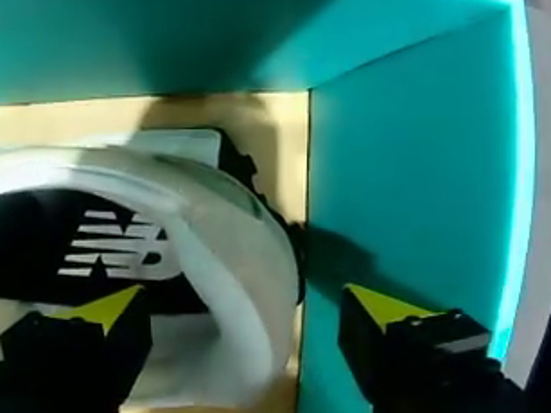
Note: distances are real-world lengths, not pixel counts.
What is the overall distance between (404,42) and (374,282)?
0.08 m

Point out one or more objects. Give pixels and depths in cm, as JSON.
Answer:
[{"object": "box wall", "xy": [417, 153], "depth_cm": 10.6}, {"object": "shoe", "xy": [78, 261], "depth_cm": 13.6}]

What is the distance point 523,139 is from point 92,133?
172mm

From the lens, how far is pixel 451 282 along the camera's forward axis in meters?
0.09

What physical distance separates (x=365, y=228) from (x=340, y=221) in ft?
0.07

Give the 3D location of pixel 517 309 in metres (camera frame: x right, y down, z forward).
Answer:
(0.220, 0.100, 0.287)

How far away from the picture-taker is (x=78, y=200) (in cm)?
13.0

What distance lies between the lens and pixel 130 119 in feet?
0.55

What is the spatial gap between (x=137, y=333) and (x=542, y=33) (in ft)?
1.19

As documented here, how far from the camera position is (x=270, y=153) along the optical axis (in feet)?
0.62

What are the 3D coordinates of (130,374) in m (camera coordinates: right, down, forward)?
(-0.038, 0.047, 0.091)

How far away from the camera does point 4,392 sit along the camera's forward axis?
2.16 inches

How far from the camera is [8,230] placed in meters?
0.12

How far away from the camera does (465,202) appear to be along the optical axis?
0.09 m

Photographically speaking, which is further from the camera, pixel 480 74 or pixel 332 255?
pixel 332 255

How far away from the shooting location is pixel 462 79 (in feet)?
0.27

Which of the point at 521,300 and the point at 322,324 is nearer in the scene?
the point at 322,324

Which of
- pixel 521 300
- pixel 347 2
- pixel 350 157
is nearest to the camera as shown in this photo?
pixel 347 2
